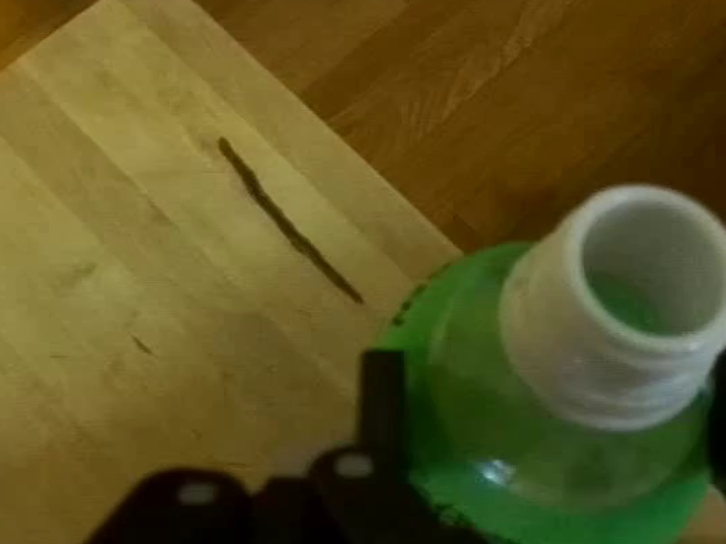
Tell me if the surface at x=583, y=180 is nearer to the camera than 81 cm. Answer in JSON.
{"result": false}

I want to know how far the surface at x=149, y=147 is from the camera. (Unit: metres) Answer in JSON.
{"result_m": 0.369}

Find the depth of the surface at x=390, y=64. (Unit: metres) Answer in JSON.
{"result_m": 1.473}

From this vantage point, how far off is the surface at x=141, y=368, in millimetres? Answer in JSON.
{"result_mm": 336}

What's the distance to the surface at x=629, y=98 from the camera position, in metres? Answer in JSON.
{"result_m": 1.478}

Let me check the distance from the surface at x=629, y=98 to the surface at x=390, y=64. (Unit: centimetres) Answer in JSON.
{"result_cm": 35.5}

